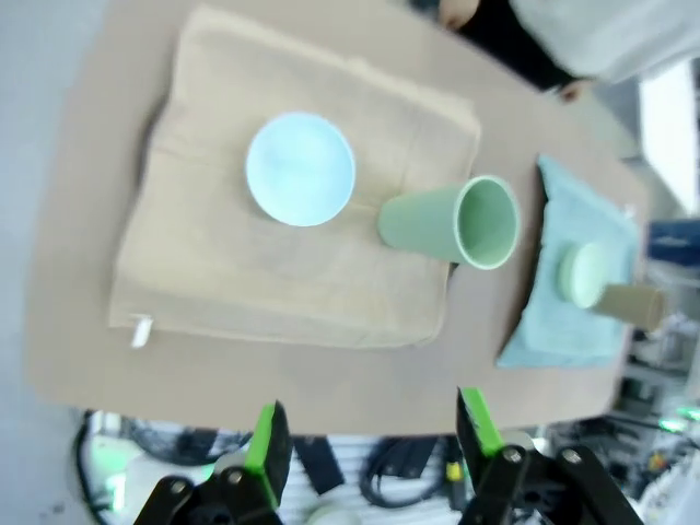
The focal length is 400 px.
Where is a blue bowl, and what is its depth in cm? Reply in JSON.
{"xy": [301, 168], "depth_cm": 41.2}
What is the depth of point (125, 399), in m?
0.39
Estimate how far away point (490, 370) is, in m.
0.59
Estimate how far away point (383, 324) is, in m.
0.50
